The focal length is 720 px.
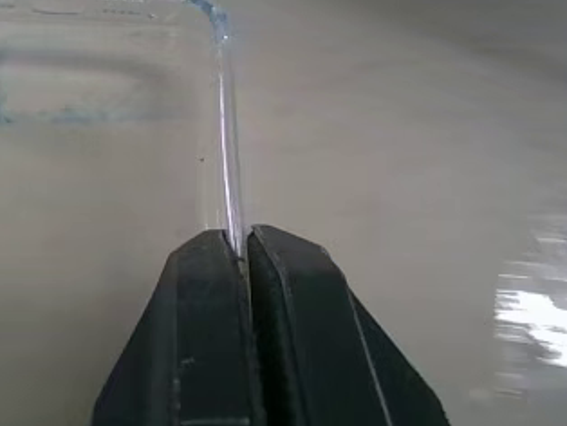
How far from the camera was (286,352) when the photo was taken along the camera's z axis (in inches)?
2.67

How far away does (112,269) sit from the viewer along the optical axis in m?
0.12

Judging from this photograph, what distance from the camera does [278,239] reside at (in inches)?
3.59

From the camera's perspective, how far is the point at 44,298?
0.11m

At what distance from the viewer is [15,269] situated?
114mm

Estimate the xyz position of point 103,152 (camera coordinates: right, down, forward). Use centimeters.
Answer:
(-3.5, -1.2, 13.5)

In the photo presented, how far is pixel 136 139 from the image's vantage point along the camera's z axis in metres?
0.14

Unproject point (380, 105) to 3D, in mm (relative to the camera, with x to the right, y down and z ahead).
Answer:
(21, -23, 160)

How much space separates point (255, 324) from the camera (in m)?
0.08

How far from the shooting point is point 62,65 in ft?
0.48

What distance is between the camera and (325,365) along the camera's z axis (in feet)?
0.22

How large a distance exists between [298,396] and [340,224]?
0.247 feet

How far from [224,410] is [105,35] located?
0.11m

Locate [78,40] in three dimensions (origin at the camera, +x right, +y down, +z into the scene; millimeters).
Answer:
(-45, -38, 151)
